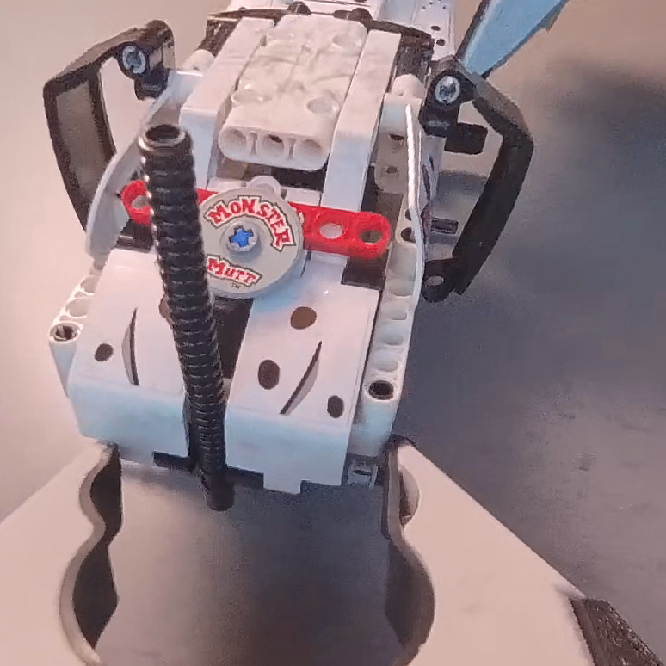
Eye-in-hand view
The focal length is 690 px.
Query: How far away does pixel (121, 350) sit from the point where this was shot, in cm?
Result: 14 cm
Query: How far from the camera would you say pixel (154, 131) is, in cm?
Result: 10 cm
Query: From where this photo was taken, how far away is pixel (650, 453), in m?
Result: 0.22 m
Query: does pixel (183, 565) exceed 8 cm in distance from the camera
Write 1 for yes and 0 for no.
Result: 1
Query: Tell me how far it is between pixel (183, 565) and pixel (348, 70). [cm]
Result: 13 cm
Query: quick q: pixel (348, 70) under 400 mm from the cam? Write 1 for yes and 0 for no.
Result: 1
